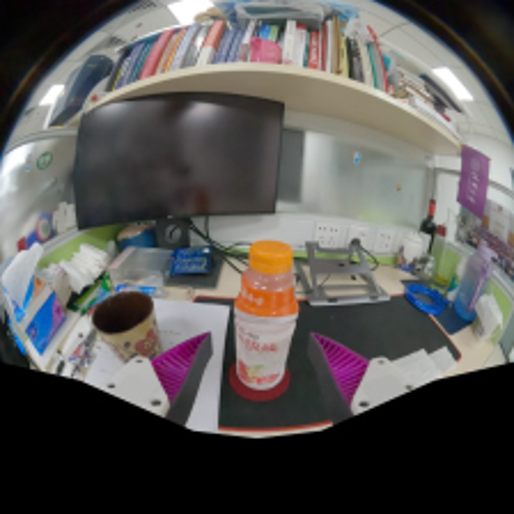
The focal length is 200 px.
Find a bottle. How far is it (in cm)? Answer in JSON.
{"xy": [267, 306], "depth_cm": 16.1}
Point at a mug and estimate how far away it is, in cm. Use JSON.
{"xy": [125, 322], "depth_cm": 23.7}
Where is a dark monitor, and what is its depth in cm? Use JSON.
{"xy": [177, 154], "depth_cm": 40.1}
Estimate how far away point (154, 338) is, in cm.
20.8
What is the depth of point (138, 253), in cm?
46.4
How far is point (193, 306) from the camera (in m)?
0.38
